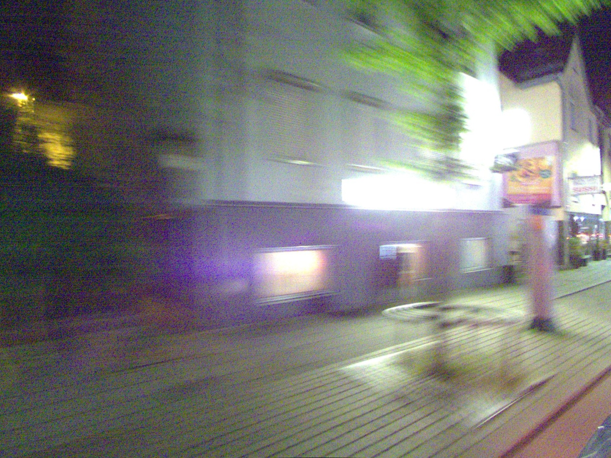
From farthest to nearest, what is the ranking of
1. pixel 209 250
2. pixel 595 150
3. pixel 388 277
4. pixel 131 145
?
pixel 595 150
pixel 131 145
pixel 388 277
pixel 209 250

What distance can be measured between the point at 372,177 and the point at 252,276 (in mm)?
3276

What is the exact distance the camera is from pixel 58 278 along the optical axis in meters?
4.88

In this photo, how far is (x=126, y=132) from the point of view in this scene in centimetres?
835

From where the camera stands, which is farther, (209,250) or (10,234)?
(209,250)

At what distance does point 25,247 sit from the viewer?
4.34 meters

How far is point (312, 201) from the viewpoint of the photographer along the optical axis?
674cm

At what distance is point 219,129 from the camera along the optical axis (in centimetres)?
571

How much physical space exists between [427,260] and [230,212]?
16.4ft

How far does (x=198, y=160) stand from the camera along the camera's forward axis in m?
5.98

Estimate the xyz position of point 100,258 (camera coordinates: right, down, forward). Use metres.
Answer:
(-2.51, 0.35, 4.74)

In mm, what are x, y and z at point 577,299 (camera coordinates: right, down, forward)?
(5802, 1455, 7889)

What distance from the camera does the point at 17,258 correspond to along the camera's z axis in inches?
169

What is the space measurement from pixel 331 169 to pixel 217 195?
2.33m

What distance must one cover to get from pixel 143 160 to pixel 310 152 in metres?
3.44

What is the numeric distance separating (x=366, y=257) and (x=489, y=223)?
484cm

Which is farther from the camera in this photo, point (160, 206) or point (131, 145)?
point (131, 145)

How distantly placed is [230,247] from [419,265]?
4.74m

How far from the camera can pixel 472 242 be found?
9.92m

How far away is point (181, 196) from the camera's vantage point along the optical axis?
6.44 meters

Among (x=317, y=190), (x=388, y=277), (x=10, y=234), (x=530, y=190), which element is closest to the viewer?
(x=10, y=234)

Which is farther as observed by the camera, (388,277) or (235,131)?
(388,277)

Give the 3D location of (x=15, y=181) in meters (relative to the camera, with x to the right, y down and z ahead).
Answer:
(-3.43, -0.54, 4.61)
